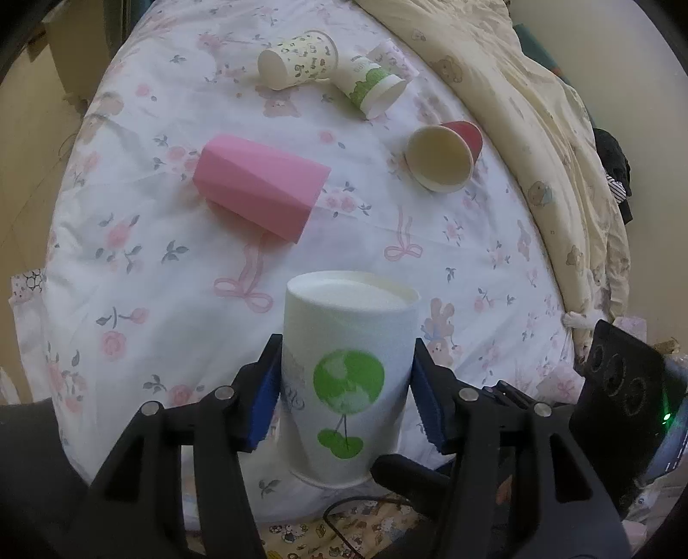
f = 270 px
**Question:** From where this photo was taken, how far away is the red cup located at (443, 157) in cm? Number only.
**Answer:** 27

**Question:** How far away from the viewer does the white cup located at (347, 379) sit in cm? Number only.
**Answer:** 8

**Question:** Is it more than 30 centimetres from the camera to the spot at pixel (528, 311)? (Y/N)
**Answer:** Y

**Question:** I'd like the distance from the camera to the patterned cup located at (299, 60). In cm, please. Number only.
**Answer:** 20

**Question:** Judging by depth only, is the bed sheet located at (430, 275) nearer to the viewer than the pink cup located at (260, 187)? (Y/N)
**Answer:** N

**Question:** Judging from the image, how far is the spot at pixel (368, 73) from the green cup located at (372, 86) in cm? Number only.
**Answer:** 2

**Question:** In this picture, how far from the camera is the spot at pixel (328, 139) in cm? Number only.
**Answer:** 26

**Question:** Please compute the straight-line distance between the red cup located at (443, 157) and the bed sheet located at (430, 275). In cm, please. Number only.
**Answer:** 14

